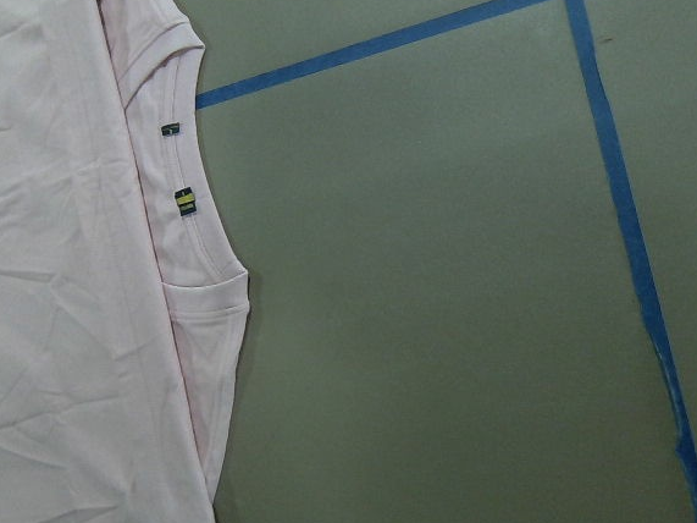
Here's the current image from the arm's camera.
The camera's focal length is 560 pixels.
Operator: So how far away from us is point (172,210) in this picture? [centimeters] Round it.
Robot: The camera is 37 centimeters from point (172,210).
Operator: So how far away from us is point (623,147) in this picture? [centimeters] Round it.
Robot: The camera is 30 centimeters from point (623,147).
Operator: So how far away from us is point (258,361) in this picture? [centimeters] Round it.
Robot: The camera is 35 centimeters from point (258,361).
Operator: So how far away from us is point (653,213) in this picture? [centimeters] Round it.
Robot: The camera is 29 centimeters from point (653,213).
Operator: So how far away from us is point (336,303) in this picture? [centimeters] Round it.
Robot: The camera is 34 centimeters from point (336,303).
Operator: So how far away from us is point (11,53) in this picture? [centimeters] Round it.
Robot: The camera is 42 centimeters from point (11,53).
